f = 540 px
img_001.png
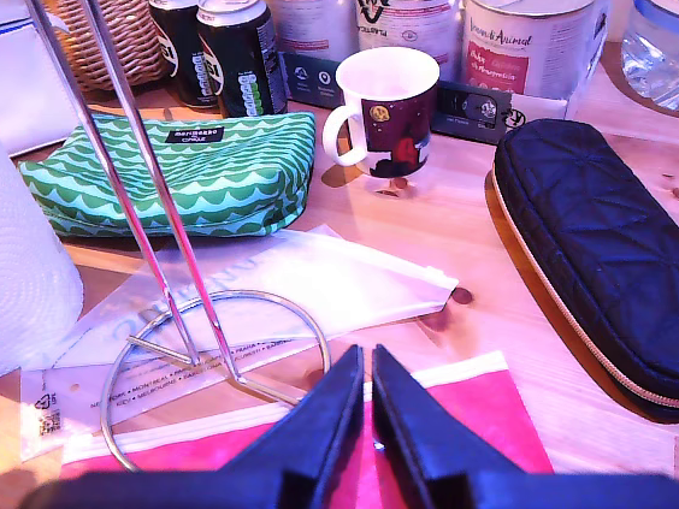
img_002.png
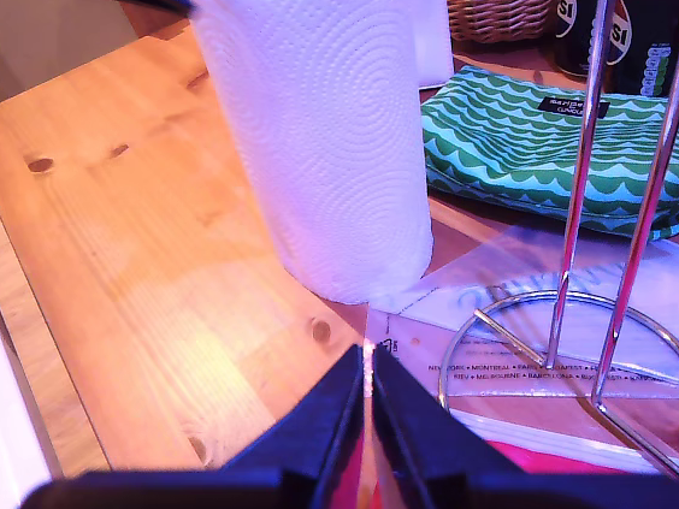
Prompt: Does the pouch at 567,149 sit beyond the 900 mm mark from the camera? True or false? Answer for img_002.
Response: False.

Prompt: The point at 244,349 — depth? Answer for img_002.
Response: Maybe 353 mm.

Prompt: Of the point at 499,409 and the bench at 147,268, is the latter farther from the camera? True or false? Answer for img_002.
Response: True.

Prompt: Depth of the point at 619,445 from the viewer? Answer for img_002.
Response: Somewhere near 264 mm.

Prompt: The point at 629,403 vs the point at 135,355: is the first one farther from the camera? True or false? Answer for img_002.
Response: False.

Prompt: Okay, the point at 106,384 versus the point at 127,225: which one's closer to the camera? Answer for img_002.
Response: That would be the point at 106,384.

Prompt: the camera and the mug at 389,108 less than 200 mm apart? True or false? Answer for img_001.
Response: False.

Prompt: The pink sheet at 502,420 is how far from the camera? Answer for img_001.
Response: Depth: 301 mm.

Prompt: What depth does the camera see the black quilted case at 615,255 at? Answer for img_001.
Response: Depth: 319 mm.

